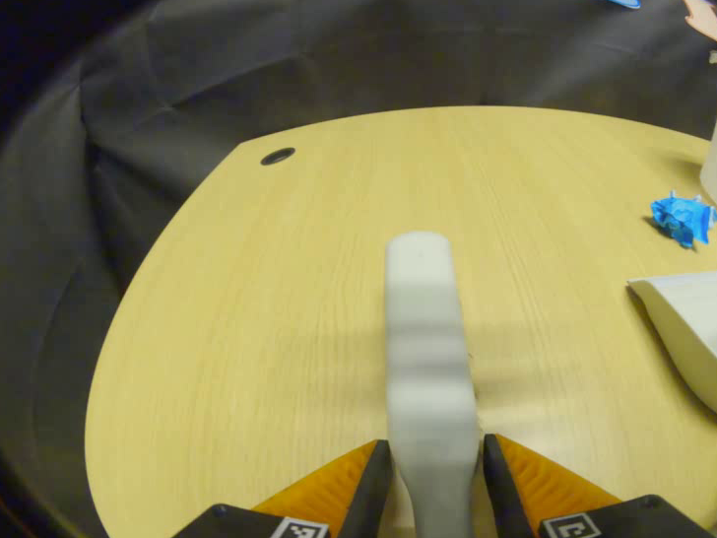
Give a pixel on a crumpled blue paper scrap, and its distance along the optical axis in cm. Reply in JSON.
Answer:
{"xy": [682, 219], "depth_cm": 18.3}

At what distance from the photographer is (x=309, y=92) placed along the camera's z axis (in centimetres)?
52.1

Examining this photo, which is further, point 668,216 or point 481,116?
point 481,116

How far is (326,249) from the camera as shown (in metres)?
0.285

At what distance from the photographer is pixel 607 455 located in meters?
0.110

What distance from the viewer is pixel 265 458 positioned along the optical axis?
0.547 ft

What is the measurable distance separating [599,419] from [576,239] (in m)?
0.177

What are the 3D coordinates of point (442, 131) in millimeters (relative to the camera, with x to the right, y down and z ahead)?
(112, -236, 419)

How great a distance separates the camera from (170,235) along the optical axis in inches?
15.56

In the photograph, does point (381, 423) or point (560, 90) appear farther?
point (560, 90)

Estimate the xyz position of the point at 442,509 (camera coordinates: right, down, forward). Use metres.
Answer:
(0.027, 0.109, 0.088)

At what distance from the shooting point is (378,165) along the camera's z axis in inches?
14.79

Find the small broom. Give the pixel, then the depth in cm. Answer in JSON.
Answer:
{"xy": [427, 356], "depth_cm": 13.3}

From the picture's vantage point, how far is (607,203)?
253mm

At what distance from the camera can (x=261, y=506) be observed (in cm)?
7.5

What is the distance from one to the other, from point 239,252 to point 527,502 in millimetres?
326

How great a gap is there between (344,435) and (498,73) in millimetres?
643

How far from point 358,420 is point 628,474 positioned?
17.7cm

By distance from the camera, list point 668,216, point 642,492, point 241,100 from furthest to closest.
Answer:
point 241,100
point 668,216
point 642,492
